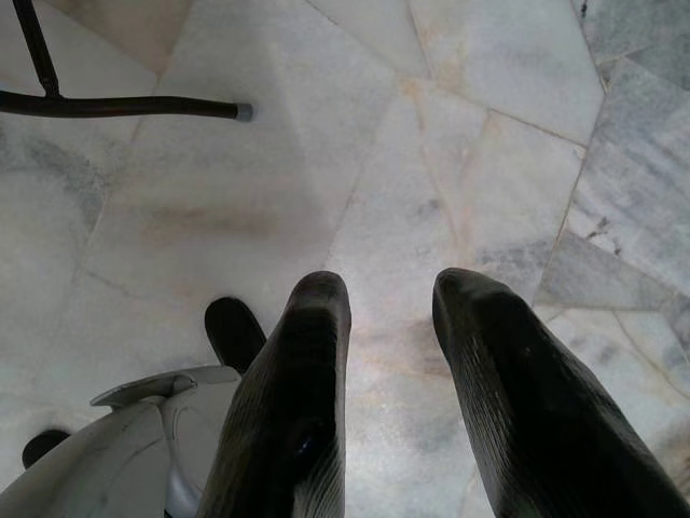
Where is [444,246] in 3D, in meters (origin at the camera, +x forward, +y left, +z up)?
(0.679, -0.156, 0.012)

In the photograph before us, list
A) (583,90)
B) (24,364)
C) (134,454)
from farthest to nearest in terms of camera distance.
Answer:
1. (583,90)
2. (24,364)
3. (134,454)

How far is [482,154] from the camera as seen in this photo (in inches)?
27.15

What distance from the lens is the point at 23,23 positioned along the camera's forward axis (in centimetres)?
49.6

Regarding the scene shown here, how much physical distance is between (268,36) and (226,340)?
46.9cm

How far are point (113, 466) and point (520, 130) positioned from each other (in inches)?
27.34

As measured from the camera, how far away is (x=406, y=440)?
2.174 ft

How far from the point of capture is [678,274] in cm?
70.4

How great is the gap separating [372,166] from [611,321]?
1.504ft

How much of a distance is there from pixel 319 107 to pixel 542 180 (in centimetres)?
37.5

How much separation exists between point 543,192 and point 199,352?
0.592 m

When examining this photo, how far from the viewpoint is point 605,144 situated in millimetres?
708

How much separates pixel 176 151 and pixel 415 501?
2.111ft

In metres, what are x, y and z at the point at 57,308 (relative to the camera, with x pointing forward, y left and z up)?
(0.633, 0.422, -0.079)

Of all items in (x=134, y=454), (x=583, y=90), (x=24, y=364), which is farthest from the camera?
(x=583, y=90)

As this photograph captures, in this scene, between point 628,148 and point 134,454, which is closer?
point 134,454

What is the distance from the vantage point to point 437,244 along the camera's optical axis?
2.226 ft

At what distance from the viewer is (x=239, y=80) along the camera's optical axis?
665mm

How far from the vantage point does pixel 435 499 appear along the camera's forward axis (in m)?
0.661

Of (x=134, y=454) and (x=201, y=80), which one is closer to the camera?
(x=134, y=454)

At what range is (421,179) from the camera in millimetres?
680

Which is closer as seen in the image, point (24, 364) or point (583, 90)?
point (24, 364)

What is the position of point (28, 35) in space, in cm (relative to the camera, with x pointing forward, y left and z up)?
(49.6, 36.3, 25.1)
